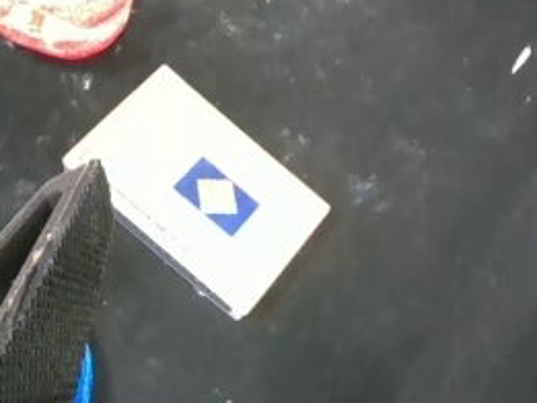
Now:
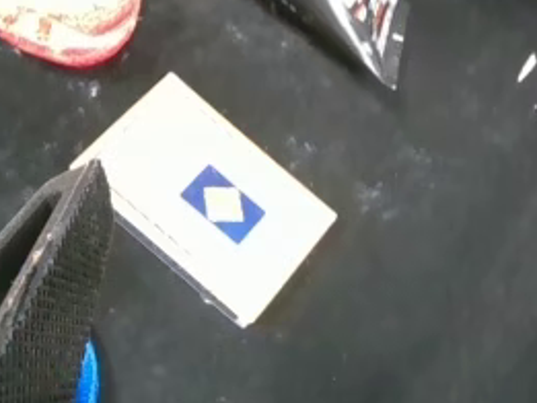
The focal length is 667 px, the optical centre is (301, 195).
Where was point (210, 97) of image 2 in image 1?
[204, 89]
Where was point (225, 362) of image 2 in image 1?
[219, 354]
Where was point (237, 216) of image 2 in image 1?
[231, 209]
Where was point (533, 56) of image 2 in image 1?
[527, 48]
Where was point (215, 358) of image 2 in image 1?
[208, 350]
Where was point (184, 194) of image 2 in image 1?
[177, 186]
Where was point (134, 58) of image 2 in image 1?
[127, 50]
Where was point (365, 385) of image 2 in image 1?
[358, 376]
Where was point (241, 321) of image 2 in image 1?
[235, 313]
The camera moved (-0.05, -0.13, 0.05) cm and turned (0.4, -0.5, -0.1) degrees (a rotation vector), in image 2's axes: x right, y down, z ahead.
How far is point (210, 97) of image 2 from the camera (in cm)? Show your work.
In image 1: (204, 89)
Lens distortion: small
Corrected for the turn = (204, 89) rotated by (-0.4, 0.5, 0.1) degrees = (210, 94)
Disparity in y = 94 - 97 = -3 px, too small to triangulate
Depth by eye: about 31.0 cm
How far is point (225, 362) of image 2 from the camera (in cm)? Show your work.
In image 1: (219, 354)
Lens distortion: small
Corrected for the turn = (219, 354) rotated by (-0.4, 0.5, 0.1) degrees = (224, 359)
Disparity in y = 359 - 362 = -3 px, too small to triangulate
Depth by eye: about 27.5 cm
